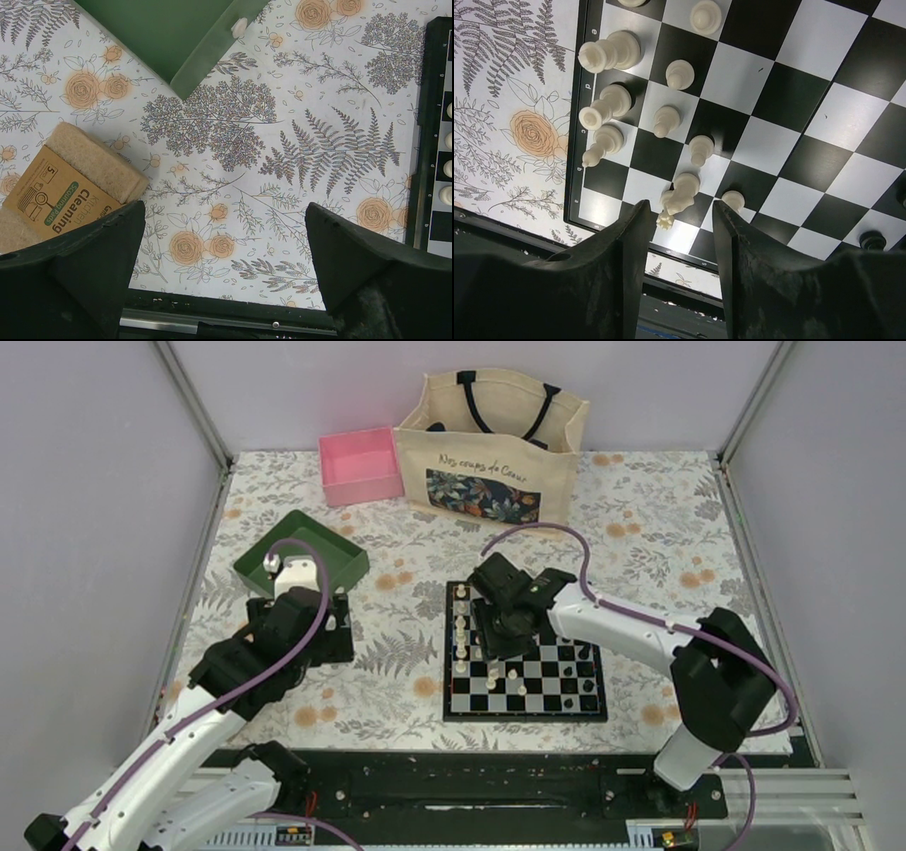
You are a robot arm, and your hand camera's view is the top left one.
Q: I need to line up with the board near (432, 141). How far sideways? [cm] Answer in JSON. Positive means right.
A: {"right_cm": 21.7}
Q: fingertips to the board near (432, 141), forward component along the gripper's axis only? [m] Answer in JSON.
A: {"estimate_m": 0.130}
